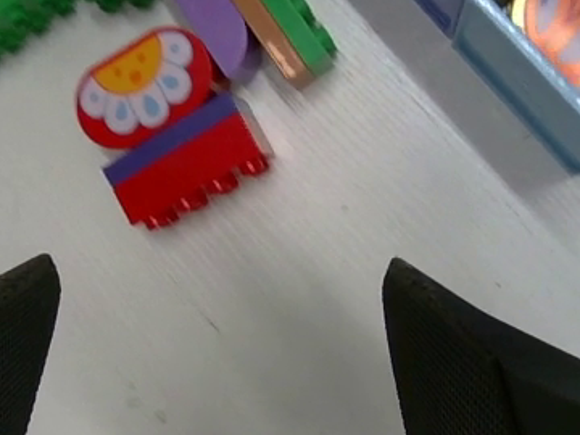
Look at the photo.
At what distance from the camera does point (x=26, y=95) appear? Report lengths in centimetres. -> 30.1
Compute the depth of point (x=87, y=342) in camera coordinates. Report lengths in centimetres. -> 30.2
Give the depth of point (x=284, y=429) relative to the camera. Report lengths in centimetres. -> 28.8
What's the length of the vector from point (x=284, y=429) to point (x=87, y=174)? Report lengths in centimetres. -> 15.0
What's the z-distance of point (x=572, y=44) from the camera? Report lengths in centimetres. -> 22.7
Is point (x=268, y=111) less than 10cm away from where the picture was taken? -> no
